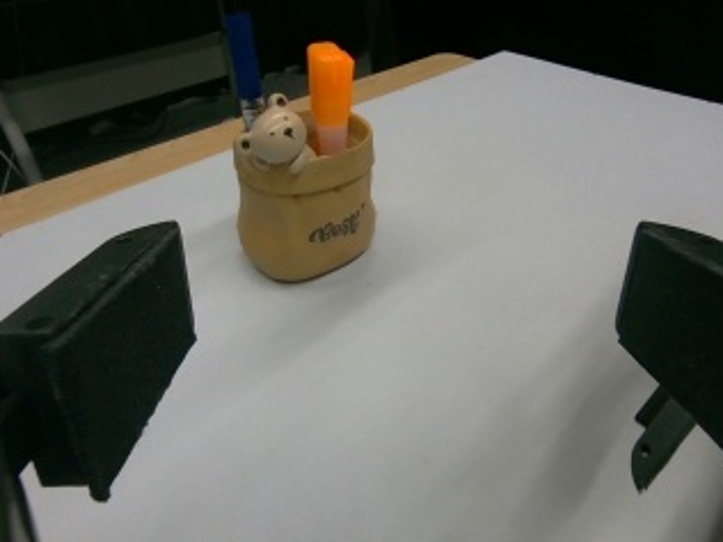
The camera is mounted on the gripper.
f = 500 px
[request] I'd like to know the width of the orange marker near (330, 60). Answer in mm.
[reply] approximately 20 millimeters
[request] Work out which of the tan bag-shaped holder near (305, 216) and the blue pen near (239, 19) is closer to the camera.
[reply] the blue pen
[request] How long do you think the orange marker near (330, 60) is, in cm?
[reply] approximately 5.5 centimeters
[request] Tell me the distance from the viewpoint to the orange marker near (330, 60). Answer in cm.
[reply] approximately 23.7 centimeters
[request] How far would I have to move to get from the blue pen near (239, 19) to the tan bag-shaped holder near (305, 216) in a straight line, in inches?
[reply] approximately 3.9 inches
